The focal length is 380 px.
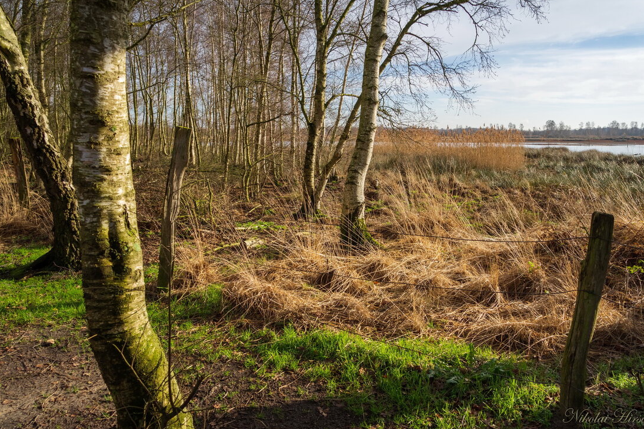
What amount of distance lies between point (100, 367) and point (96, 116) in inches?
47.9

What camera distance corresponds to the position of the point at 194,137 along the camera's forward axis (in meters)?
15.3

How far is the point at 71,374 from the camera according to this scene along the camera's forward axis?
10.6 feet

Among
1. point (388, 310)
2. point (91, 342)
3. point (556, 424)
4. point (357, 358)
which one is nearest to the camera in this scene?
point (91, 342)

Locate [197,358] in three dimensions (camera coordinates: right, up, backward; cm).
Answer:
(-115, -133, -350)

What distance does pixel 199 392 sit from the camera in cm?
306

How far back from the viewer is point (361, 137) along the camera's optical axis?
5.64 meters

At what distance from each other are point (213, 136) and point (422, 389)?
20129mm

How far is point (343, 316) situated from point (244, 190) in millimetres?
6664

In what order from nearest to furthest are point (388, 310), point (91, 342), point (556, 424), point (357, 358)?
point (91, 342), point (556, 424), point (357, 358), point (388, 310)

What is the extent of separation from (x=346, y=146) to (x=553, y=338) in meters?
11.2

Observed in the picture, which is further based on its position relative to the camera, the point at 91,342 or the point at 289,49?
the point at 289,49

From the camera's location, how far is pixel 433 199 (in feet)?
24.0

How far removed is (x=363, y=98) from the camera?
5659 millimetres

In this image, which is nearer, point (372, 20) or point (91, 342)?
point (91, 342)

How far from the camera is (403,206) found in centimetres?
757

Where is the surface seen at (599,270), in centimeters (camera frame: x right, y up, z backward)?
(176, -36, -238)

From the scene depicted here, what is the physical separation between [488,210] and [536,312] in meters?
4.94

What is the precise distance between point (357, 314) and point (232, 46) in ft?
47.0

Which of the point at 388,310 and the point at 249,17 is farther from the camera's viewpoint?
the point at 249,17

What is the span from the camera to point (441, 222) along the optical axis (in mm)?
6701

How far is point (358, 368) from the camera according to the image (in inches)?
129

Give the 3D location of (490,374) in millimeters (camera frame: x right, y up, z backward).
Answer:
(1355, -1290, -3035)
